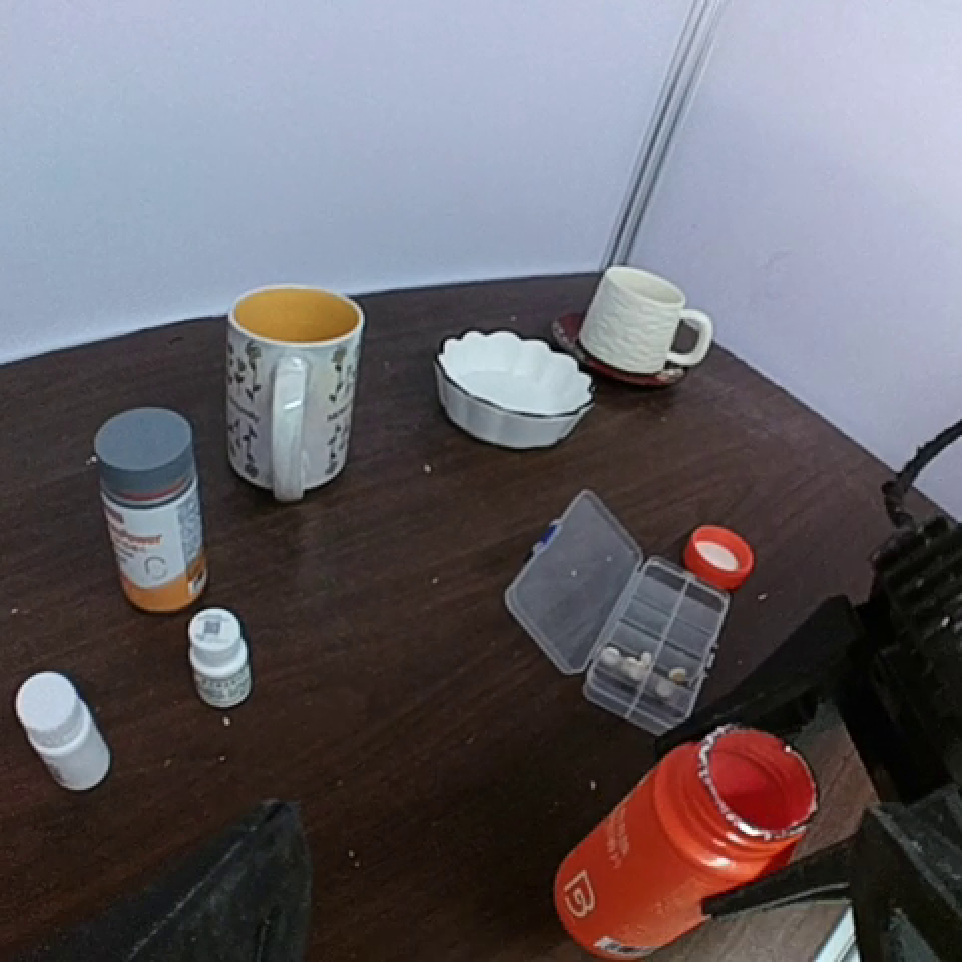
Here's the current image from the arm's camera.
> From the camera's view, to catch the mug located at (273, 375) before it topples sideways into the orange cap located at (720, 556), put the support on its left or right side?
right
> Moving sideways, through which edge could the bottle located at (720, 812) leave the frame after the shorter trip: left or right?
right
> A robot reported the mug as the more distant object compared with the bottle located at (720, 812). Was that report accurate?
yes
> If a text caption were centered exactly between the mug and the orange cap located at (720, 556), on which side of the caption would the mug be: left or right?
left
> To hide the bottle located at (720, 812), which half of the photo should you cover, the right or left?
right
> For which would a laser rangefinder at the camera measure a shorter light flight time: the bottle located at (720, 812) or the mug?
the bottle
